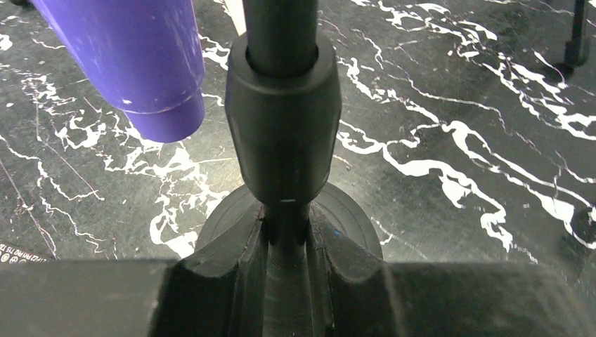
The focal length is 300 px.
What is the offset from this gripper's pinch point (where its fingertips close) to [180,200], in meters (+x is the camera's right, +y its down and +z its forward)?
(-0.076, 0.003, 0.064)

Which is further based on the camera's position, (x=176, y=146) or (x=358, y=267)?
(x=176, y=146)

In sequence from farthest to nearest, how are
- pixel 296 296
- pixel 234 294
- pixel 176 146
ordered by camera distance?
pixel 176 146
pixel 296 296
pixel 234 294

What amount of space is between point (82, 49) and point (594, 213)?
0.270m

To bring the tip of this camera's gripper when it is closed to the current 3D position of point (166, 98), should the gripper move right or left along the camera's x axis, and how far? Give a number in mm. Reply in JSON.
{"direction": "left", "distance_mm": 34}

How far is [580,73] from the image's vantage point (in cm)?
24.1

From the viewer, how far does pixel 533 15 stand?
0.278 m

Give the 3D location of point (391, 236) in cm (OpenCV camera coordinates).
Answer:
(6.2, 4.0, 18.9)

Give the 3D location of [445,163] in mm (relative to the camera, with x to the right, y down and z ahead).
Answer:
(107, -6, 211)

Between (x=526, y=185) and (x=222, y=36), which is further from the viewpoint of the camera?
(x=222, y=36)

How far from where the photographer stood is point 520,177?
0.202m

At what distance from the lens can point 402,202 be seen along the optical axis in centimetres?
20.0

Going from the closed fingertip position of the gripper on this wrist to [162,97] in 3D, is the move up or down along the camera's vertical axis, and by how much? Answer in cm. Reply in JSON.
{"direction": "up", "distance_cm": 3.9}

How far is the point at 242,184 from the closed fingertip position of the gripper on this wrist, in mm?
65

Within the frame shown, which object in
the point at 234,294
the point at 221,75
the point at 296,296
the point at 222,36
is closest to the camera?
the point at 234,294

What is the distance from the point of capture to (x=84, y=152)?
24.1 centimetres

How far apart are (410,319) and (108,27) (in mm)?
81

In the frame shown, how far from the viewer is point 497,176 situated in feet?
0.667

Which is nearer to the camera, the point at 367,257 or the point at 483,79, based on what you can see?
the point at 367,257

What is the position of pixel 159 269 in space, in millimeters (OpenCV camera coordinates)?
(-16, 12, 37)

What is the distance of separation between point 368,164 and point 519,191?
0.098 m

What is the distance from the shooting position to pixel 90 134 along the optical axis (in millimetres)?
250

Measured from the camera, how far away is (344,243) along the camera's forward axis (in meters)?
0.093

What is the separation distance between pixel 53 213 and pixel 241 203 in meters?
0.142

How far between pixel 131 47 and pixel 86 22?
0.034 feet

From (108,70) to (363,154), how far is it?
17.5 cm

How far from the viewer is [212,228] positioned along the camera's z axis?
0.191 meters
